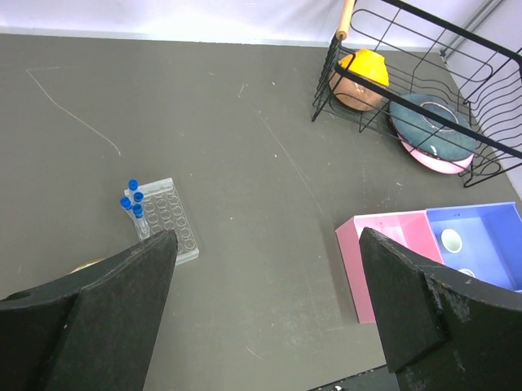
Width across the small round white dish at x=450, y=238, please. In centimeters, please. A rough figure will do.
4
For the small round white dish at x=450, y=238 and the rack, which is farther from the camera?
rack
What distance separates the pink bin from the camera? In centimeters, please. A rough figure will do.
61
The rack at x=484, y=91 is how far from the pink bin at x=409, y=228? In centimeters, please. A rough figure will do.
51
